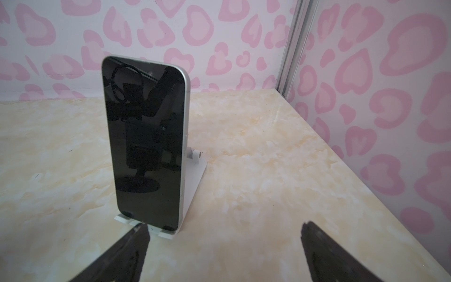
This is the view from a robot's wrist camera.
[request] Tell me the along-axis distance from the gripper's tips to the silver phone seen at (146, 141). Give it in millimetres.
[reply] roughly 57 mm
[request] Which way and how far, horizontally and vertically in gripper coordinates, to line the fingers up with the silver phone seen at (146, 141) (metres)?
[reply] left: 0.06 m, up: 0.03 m
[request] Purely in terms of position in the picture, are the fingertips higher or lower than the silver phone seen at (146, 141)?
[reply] lower
